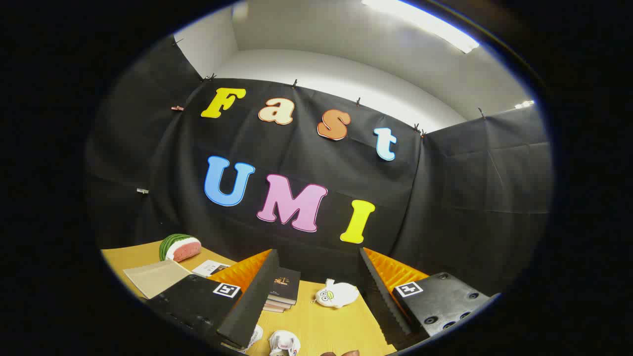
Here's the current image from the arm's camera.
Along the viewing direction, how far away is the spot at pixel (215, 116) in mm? 879 millimeters.
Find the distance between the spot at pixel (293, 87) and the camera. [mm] 977 millimeters.
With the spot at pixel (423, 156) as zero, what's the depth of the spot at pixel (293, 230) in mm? -187 millimeters.
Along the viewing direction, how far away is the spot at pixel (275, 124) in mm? 928 millimeters.
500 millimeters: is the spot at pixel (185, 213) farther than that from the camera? Yes.
